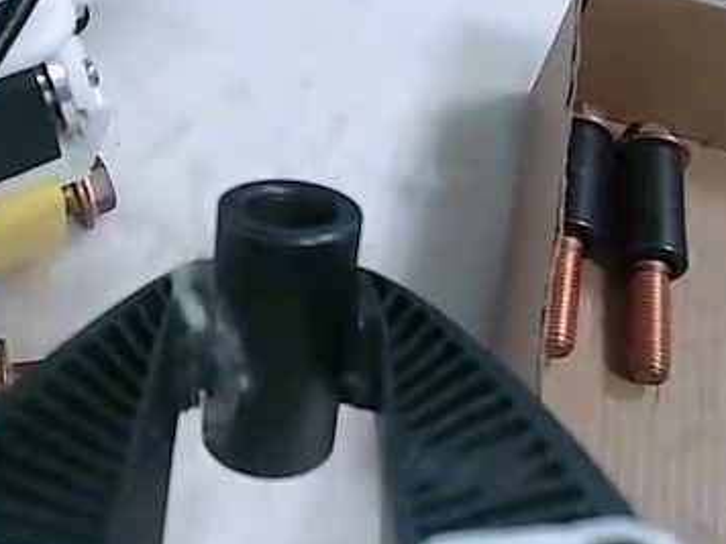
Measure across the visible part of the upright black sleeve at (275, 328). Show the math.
True span ≈ 1.7 cm
Opposite edges: (232, 325), (355, 334)
Apparent span = sqrt((355 - 232)^2 + (334 - 325)^2) = 123 px
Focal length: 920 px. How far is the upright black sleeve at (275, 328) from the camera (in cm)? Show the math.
Depth = focal length * true span / apparent span = 920 * 1.7 / 123 = 12.7 cm
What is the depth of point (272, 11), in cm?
30.1
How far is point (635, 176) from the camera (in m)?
0.252
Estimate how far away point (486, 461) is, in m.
0.090
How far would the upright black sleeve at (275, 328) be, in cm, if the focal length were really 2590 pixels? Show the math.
Depth = focal length * true span / apparent span = 2590 * 1.7 / 123 = 35.8 cm
